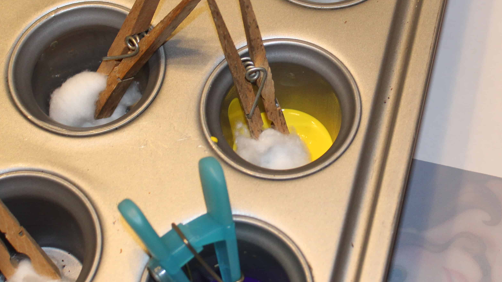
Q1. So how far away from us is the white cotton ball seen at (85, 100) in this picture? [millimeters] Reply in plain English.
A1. The z-distance from the camera to the white cotton ball seen at (85, 100) is 384 mm.

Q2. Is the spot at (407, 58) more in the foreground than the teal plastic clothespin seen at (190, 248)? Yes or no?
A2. no

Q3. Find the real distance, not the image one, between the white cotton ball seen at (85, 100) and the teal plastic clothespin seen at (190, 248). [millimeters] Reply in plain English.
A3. The white cotton ball seen at (85, 100) and the teal plastic clothespin seen at (190, 248) sit about 105 mm from each other.

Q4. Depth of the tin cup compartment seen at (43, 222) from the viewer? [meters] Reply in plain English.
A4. In this image, the depth of the tin cup compartment seen at (43, 222) is roughly 0.367 m.

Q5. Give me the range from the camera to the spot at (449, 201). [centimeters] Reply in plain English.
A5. Looking through the camera, the spot at (449, 201) is about 40.5 cm away.

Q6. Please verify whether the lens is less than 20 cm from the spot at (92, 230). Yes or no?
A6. no

